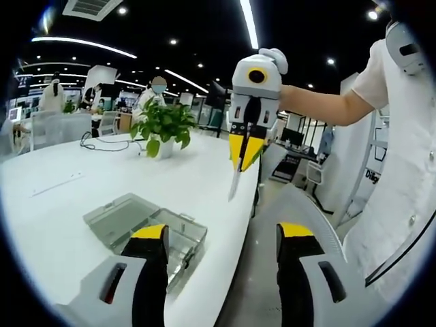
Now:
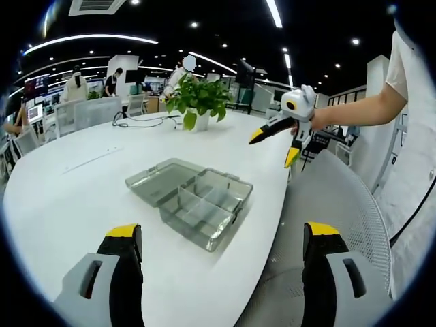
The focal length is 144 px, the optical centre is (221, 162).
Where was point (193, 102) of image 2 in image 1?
[157, 128]
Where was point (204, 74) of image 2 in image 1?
[178, 93]
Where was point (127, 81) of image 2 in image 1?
[102, 95]
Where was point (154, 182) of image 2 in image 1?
[111, 220]
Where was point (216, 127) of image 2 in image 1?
[180, 154]
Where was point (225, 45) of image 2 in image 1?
[200, 65]
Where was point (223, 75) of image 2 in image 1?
[197, 95]
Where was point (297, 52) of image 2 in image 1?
hidden
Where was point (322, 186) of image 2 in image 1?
hidden
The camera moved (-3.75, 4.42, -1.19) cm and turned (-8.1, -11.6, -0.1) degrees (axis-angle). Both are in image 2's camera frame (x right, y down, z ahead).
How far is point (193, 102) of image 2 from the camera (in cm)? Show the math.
In image 1: (157, 128)
Lens distortion: too large to triangulate
Depth ≈ 65.0 cm
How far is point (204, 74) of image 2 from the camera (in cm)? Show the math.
In image 1: (178, 93)
Lens distortion: too large to triangulate
Depth ≈ 503.5 cm
